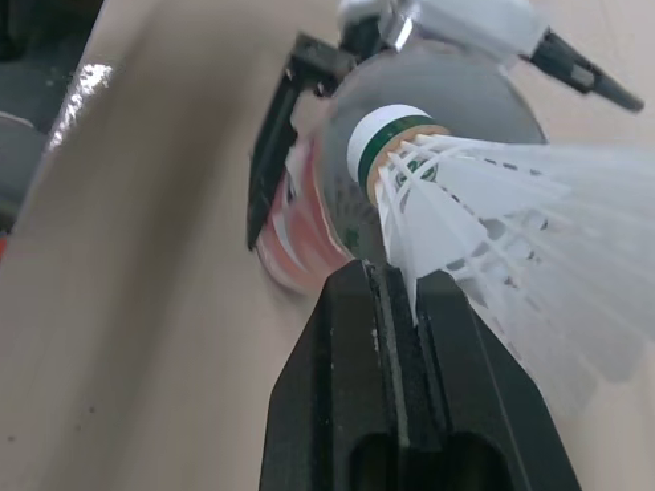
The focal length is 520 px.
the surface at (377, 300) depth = 7.4 cm
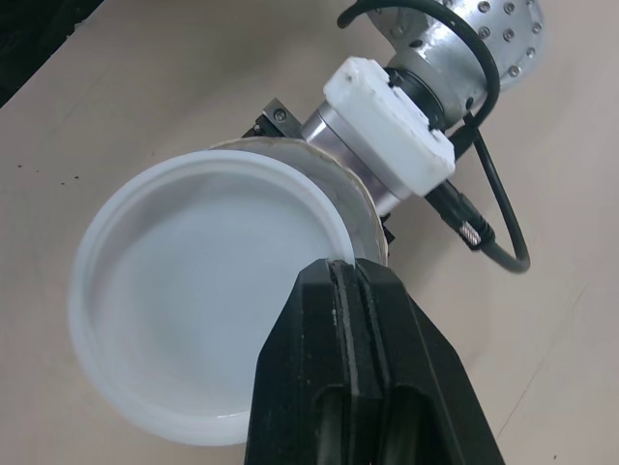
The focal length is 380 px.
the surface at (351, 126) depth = 12.4 cm
